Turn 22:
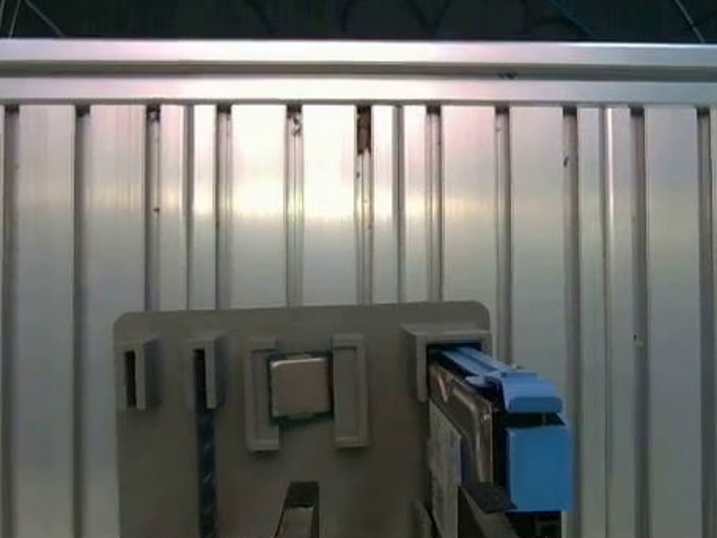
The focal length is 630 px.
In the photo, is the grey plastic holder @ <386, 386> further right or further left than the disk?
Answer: Left
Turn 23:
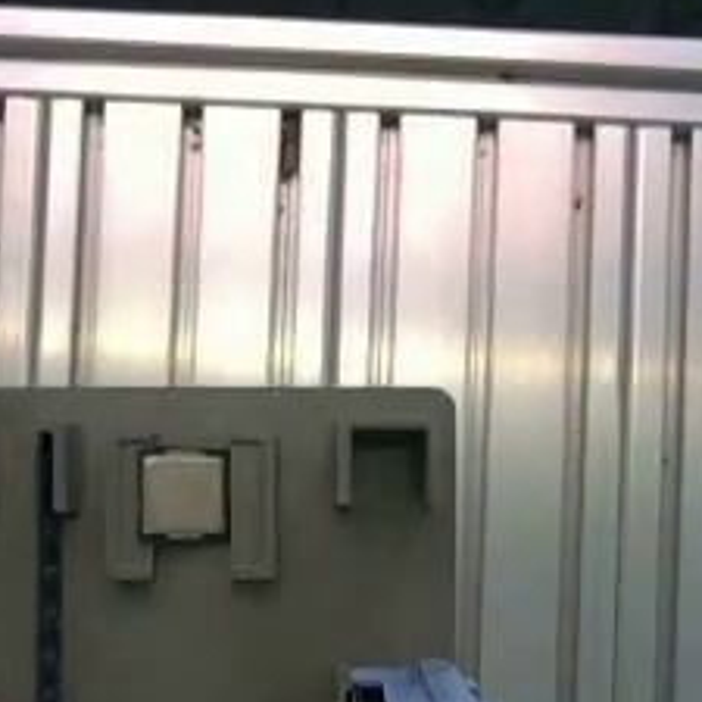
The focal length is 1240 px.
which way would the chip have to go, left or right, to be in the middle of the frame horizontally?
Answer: Right
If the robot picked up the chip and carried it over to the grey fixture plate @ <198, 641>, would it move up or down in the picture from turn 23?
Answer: Down
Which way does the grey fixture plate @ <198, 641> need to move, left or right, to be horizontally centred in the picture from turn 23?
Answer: Right
